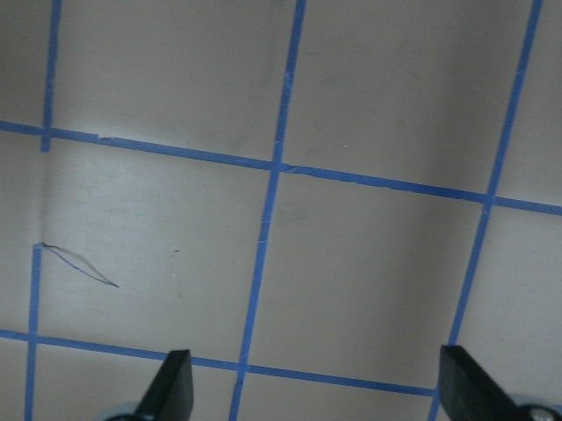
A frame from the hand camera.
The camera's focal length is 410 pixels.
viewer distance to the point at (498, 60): 42 centimeters
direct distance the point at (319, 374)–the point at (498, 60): 40 centimeters
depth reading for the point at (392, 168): 44 centimeters
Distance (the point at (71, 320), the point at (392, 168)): 40 centimeters
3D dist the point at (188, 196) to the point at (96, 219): 11 centimeters
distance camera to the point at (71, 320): 47 centimeters
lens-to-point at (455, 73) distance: 42 centimeters
